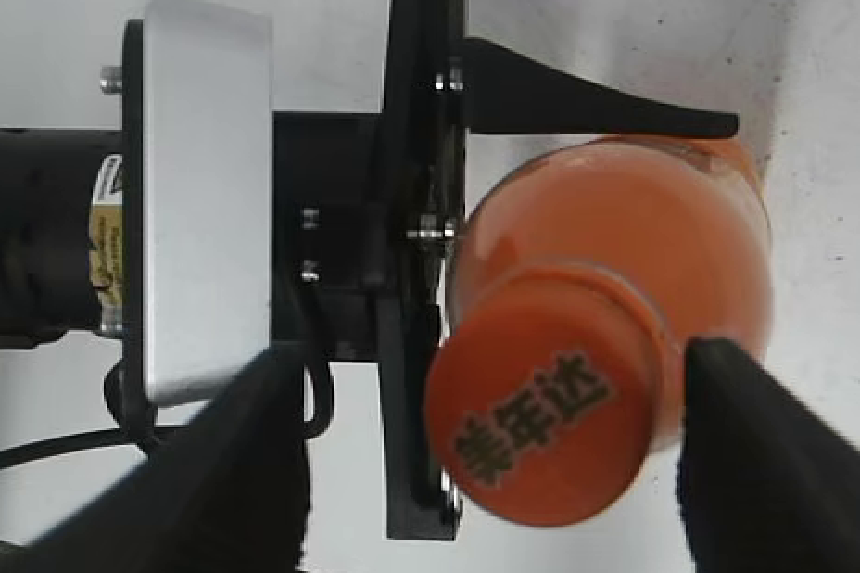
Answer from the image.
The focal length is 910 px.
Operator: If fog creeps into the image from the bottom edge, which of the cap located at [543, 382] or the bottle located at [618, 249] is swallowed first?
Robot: the cap
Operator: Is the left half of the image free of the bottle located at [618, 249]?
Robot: yes
